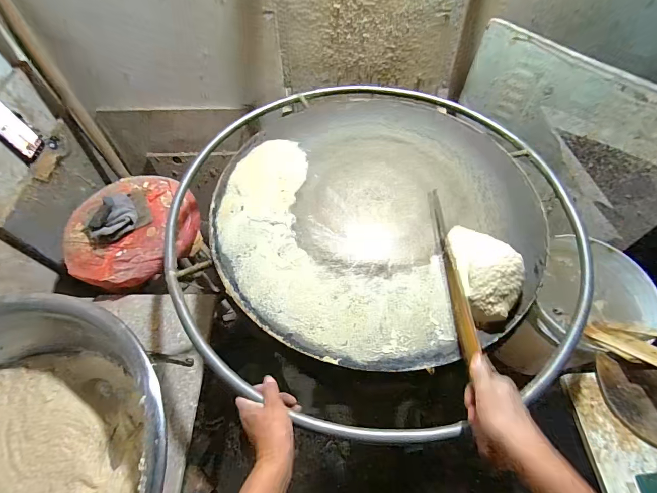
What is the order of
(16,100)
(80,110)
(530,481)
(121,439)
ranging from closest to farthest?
(530,481) < (121,439) < (16,100) < (80,110)

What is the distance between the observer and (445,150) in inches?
29.35

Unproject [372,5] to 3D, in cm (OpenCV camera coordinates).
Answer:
(11.0, -60.8, 84.9)

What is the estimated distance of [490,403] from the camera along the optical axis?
39.4 centimetres

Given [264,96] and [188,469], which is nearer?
[188,469]

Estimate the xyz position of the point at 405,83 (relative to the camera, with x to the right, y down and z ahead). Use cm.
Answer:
(23.3, -49.2, 101.3)

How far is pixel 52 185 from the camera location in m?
0.95

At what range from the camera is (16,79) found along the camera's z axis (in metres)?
0.91

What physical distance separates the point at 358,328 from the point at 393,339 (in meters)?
0.06

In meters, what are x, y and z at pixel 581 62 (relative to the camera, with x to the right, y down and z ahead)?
(0.580, -0.422, 0.769)

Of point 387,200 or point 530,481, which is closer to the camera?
point 530,481

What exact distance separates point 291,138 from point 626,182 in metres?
0.82

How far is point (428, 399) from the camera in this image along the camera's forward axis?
3.811 feet

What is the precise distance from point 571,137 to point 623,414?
2.089 feet

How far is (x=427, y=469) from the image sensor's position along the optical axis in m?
1.08

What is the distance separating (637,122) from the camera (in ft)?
2.46

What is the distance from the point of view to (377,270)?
58.5 centimetres

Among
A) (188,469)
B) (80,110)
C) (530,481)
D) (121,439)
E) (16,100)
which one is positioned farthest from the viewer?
(80,110)

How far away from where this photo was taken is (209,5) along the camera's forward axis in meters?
0.86

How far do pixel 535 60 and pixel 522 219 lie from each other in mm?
489

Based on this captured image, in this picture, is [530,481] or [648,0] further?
[648,0]

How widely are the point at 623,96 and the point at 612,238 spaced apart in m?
0.36

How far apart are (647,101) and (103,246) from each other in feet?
4.08
